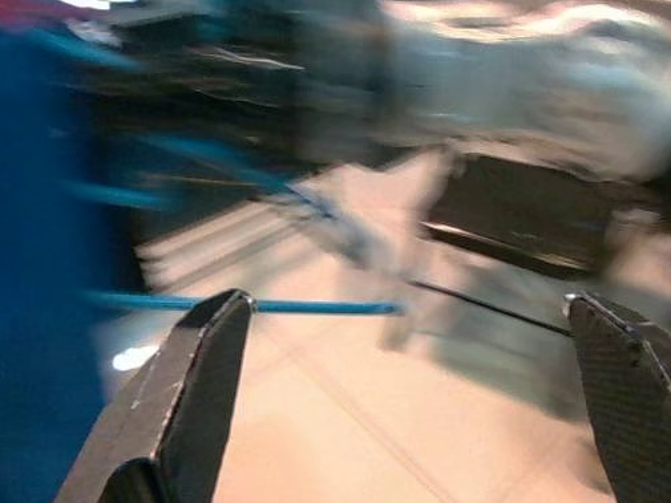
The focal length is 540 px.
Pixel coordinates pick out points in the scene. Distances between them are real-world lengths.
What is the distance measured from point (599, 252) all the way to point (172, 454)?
33.28 inches

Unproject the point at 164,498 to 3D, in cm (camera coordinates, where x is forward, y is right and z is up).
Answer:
(7.0, -2.2, -3.1)

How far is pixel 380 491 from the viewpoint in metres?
0.88

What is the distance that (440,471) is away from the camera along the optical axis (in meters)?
0.90

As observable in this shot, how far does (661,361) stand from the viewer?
0.08m

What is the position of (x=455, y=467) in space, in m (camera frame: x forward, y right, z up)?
(0.896, 0.200, -0.361)

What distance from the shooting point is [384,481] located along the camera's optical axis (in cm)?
89.1

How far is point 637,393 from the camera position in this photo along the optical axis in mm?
81

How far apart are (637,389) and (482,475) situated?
897mm

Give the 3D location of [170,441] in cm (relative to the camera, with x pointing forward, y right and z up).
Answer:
(7.1, -2.1, -2.4)

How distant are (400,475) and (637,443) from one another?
88.6 centimetres

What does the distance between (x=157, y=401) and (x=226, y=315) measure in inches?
0.91

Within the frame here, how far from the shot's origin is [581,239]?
2.707 ft

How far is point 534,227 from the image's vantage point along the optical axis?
854 millimetres

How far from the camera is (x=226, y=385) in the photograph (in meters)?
0.09

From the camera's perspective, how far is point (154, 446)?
69 millimetres

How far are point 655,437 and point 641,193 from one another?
0.590 feet

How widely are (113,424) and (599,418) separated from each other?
79 millimetres
